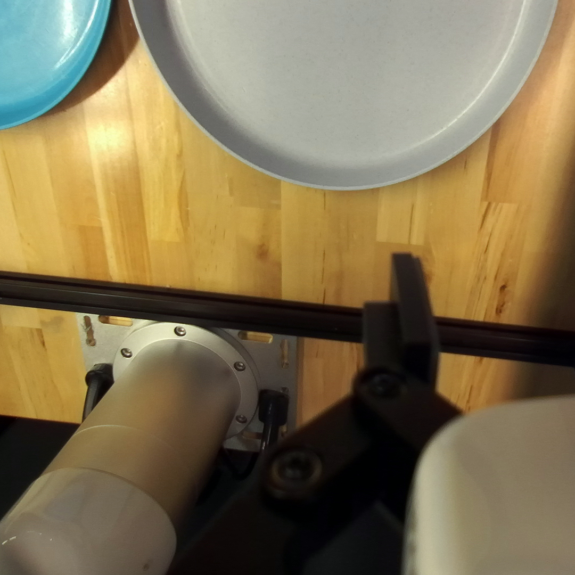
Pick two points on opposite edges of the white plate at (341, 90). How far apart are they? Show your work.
Actual size ≈ 21.3 cm
Opposite edges: (174, 94), (515, 94)
Size in pixels = 515 − 174 = 341 px
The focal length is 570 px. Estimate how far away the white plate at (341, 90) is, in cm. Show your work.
Distance = focal length × actual size ÷ size in pixels = 570 × 21.3 ÷ 341 = 35.6 cm
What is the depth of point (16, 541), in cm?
31.8
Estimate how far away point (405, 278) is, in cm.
12.9
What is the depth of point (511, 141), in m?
0.373
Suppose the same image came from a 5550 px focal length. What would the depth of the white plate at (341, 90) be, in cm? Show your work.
Distance = focal length × actual size ÷ size in pixels = 5550 × 21.3 ÷ 341 = 346.7 cm
